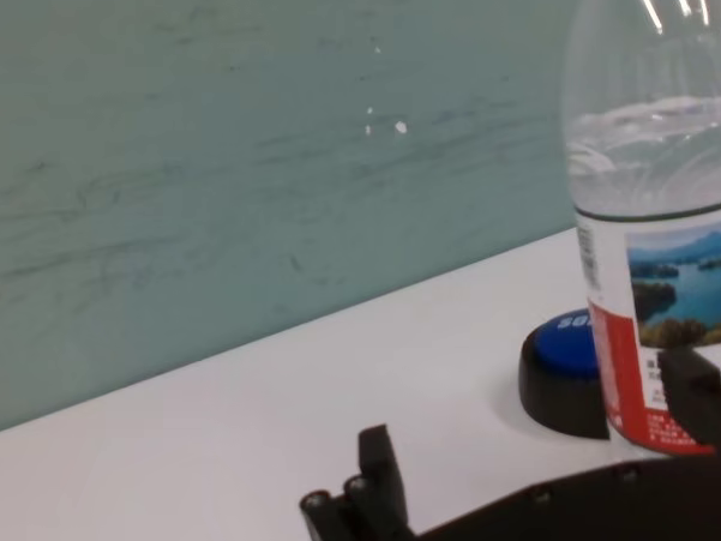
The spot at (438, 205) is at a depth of 57.4 centimetres.
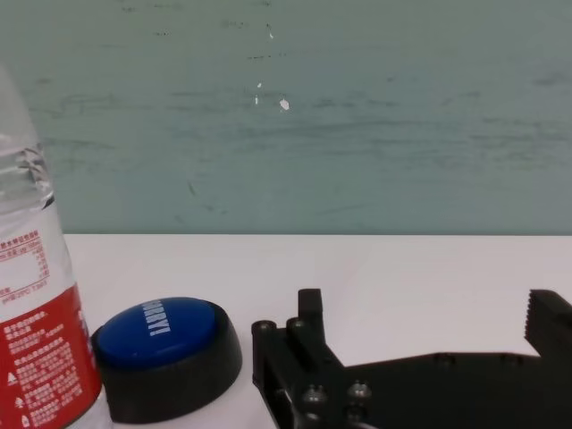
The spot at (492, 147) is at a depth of 44.9 centimetres.
